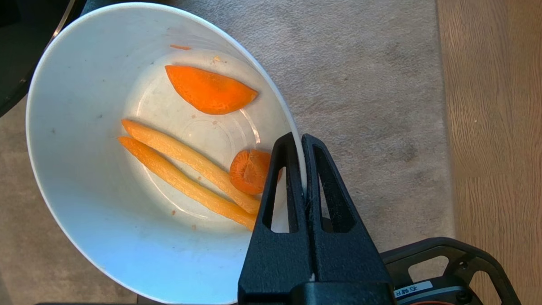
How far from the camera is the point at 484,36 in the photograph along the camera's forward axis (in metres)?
0.643

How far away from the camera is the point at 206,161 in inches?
6.06

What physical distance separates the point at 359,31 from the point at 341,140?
0.878 ft

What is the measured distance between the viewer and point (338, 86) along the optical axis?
2.347ft

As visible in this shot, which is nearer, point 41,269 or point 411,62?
point 411,62

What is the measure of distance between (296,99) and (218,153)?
600 mm

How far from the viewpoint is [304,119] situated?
28.71 inches

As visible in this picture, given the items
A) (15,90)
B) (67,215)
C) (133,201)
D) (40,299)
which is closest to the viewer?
(67,215)

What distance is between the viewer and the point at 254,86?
0.140 m

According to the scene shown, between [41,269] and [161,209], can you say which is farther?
[41,269]

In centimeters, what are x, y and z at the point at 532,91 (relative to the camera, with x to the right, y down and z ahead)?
(60.3, -14.0, 64.5)

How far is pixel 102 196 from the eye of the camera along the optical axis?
0.149 m

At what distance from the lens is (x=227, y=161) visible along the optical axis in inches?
6.10

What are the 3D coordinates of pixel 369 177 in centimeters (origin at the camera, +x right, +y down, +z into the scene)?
(25.5, 6.6, 74.4)

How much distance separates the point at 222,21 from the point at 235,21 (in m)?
0.034

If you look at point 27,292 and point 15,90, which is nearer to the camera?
point 15,90

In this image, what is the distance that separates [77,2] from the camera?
0.344 meters

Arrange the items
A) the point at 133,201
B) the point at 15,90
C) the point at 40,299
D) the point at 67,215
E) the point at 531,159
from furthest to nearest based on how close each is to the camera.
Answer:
the point at 40,299
the point at 531,159
the point at 15,90
the point at 133,201
the point at 67,215

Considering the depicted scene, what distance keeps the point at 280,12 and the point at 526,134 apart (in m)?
0.657

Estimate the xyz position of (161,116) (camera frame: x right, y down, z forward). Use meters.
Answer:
(-0.059, -0.019, 0.155)

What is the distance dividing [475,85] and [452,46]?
107mm

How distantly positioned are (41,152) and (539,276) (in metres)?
1.037

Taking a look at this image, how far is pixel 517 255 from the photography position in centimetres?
71.9
